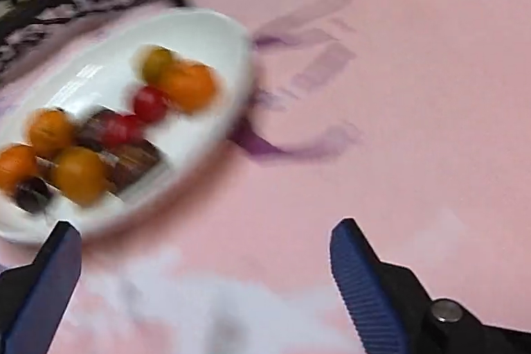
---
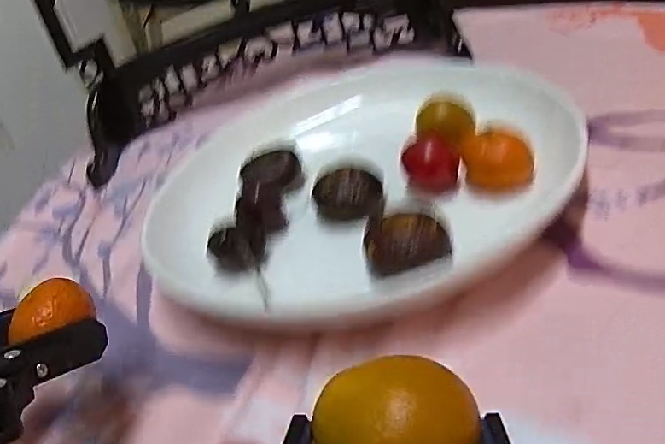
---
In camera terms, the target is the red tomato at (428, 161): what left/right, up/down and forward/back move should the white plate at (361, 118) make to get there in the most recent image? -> Right 0.042 m, then down 0.058 m, then back 0.097 m.
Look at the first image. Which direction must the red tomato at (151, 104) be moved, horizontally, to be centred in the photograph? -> Right.
